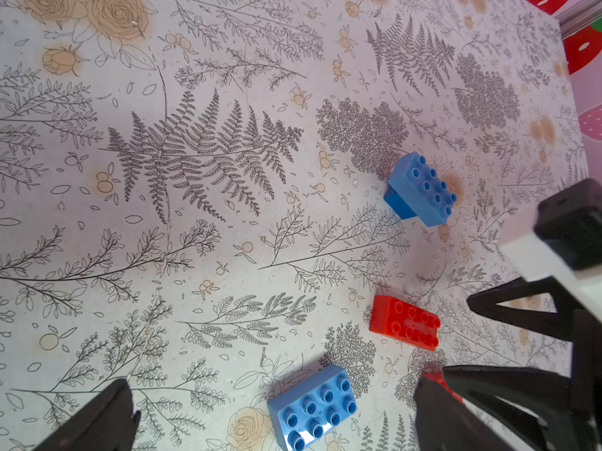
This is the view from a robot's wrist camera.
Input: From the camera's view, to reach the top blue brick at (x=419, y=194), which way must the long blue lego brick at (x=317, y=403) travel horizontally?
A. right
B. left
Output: A
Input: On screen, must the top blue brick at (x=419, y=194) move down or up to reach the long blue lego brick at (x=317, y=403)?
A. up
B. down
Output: B
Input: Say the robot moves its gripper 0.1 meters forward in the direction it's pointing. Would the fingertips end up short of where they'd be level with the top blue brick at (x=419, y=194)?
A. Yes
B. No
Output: A
